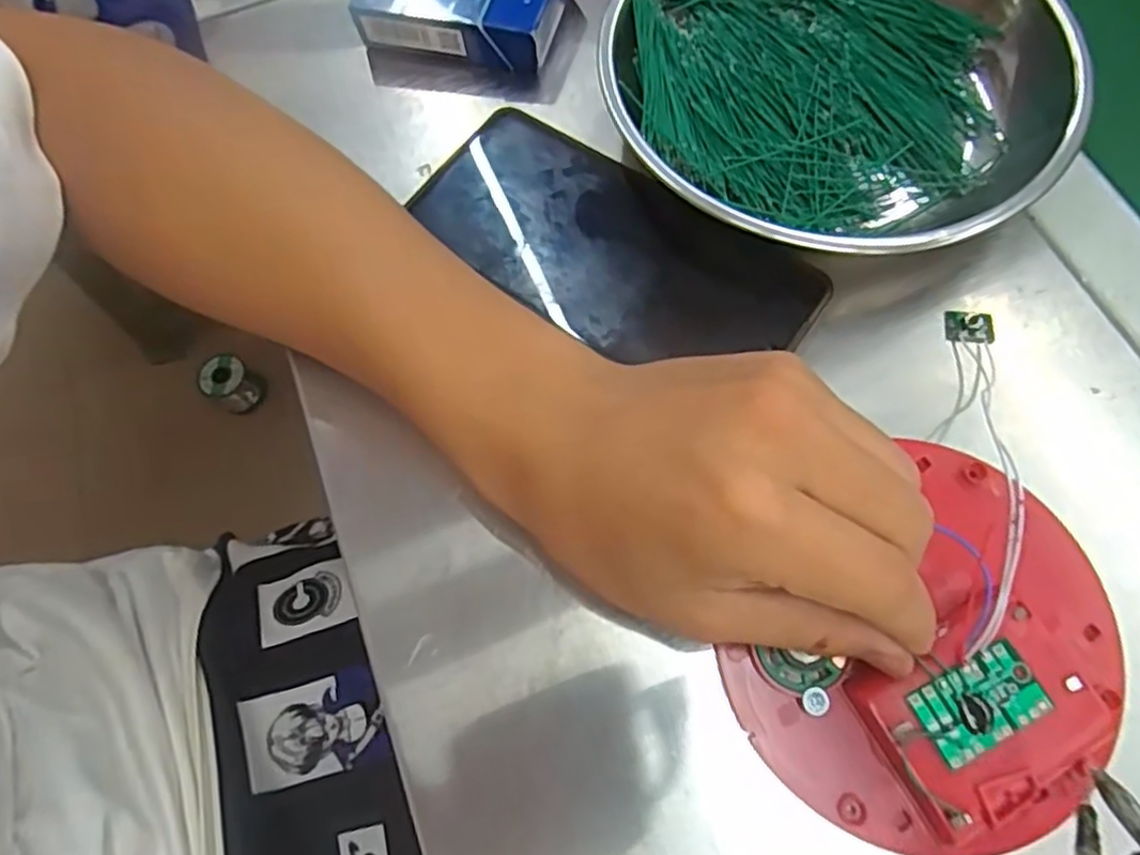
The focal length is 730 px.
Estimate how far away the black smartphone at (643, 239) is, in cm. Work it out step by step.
Edges: (440, 166), (795, 350)
True span across the line of sight ≈ 15.7 cm
Span in the image = √((795 - 440)² + (350 - 166)²) = 400 px
Distance from the camera = focal length × true span / span in the image = 730 × 15.7 / 400 = 28.7 cm
